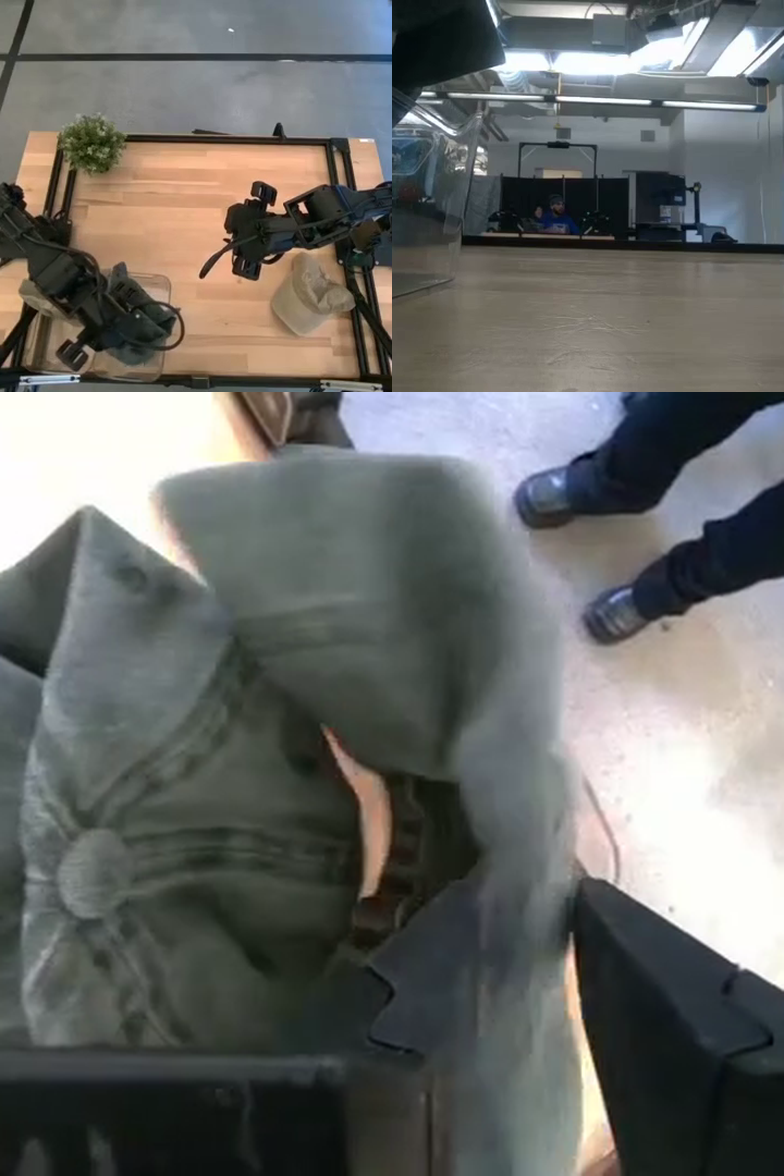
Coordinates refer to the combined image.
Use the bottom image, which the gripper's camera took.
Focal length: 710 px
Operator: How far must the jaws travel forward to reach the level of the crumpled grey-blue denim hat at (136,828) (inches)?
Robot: 1.3 in along the approach axis.
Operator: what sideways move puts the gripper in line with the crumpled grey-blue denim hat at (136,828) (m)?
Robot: Estimate: 0.077 m to the left.
